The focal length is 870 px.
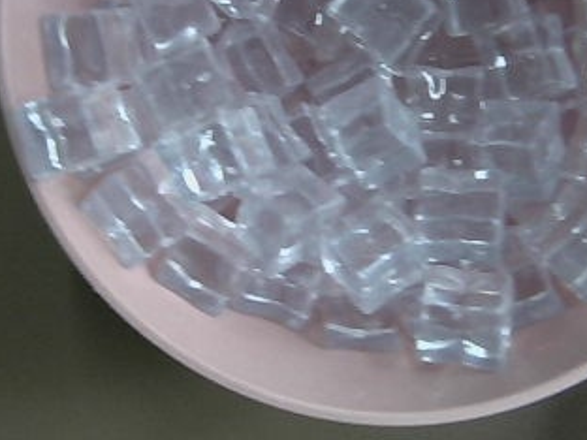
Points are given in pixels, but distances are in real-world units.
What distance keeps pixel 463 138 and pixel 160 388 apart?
145mm

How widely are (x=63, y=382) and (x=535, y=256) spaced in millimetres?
180

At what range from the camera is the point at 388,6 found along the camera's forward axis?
30.0 centimetres

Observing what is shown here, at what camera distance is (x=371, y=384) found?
0.26 m

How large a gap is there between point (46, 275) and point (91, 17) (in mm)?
105

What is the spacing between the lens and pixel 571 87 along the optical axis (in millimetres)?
302

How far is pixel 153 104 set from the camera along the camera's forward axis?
28.5cm

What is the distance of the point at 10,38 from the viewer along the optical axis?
247 millimetres

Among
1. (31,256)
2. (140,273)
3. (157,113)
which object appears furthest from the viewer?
(31,256)

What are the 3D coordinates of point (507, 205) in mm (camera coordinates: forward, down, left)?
(304, -5, -74)

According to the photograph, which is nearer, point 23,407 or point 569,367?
point 569,367

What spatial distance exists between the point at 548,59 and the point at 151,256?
151 mm

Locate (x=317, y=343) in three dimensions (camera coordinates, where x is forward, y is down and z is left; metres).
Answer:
(0.279, 0.040, -0.008)

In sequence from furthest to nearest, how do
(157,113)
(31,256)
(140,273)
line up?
1. (31,256)
2. (157,113)
3. (140,273)

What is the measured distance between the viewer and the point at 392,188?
303mm

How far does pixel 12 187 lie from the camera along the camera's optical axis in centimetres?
32.6

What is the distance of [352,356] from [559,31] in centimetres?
13.3

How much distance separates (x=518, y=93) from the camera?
1.001 ft

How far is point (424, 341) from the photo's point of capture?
0.28 m

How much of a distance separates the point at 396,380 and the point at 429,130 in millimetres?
92

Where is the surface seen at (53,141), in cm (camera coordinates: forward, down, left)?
(25.4, -2.3, 7.0)
